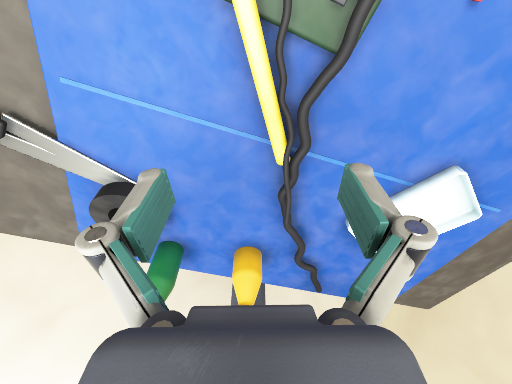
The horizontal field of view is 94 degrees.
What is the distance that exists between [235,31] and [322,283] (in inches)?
20.49

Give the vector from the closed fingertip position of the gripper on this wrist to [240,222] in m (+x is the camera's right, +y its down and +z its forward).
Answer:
(-0.027, 0.060, 0.289)

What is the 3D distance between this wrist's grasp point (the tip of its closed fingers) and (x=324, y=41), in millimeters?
193

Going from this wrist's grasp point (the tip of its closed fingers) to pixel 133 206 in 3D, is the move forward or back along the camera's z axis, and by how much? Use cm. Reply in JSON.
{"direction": "back", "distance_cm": 3.2}

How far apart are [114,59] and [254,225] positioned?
1.007 feet

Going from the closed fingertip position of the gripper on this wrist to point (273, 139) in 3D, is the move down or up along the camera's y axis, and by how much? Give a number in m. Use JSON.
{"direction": "up", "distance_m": 0.061}

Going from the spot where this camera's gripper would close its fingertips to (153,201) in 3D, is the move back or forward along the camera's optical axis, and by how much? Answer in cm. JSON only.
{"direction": "back", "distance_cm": 2.2}

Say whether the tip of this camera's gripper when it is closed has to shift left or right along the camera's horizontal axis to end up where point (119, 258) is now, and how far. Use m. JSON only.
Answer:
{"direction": "left", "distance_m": 0.048}

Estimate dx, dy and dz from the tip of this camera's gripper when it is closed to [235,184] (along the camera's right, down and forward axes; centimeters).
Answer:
(-3.1, -0.6, 23.4)

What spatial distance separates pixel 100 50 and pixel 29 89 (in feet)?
0.376

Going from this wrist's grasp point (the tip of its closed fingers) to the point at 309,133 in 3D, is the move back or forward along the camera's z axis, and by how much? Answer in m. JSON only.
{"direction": "forward", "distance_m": 0.160}

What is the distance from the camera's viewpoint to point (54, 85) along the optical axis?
0.278 meters

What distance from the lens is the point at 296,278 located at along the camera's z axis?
542 millimetres

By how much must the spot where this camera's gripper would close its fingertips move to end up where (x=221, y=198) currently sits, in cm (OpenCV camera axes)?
(-5.6, 1.6, 25.3)

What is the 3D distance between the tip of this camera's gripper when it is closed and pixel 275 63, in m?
0.187

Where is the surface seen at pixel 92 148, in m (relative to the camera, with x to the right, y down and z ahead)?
(-0.228, -0.061, 0.331)

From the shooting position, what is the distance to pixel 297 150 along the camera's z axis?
314 millimetres

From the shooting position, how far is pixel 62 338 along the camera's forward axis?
107.7 centimetres

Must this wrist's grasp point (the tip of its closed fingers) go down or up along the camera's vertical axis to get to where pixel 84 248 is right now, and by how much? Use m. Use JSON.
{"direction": "down", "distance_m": 0.026}

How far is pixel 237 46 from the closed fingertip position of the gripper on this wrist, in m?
0.190
